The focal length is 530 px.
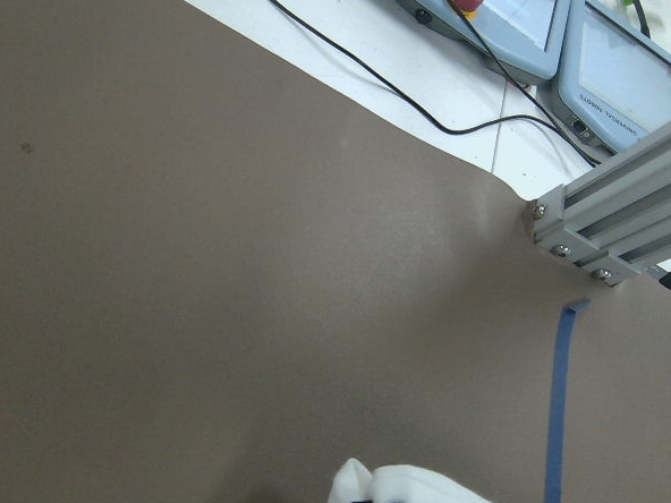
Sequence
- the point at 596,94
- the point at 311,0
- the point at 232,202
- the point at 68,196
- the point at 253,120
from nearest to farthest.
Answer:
the point at 68,196, the point at 232,202, the point at 253,120, the point at 311,0, the point at 596,94

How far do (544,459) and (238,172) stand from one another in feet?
0.667

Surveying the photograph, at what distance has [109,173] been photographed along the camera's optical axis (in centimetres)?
22.0

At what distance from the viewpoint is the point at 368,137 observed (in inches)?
11.47

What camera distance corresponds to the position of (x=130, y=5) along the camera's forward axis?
25.8 centimetres

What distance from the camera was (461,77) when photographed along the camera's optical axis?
0.520m

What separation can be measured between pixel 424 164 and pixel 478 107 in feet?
0.812

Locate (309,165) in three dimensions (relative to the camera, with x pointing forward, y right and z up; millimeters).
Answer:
(267, -13, 43)

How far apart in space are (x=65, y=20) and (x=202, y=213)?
0.109 metres

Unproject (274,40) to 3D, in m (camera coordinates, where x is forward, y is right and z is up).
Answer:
(0.434, -0.050, 0.174)

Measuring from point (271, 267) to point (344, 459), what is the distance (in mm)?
86

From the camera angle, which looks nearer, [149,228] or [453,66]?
[149,228]

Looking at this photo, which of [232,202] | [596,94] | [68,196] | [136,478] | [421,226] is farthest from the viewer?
[596,94]

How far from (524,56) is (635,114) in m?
0.160

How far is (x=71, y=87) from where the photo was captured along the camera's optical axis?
22.8cm

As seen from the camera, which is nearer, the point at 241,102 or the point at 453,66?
the point at 241,102

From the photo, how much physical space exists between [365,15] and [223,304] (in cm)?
37.4

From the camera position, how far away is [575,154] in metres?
0.551

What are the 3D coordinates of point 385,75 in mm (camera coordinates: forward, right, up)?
(475, 45, 159)

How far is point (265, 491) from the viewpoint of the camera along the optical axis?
19.8cm

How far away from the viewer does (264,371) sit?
0.215 meters

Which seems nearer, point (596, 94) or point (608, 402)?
point (608, 402)

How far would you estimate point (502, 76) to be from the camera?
0.548 meters
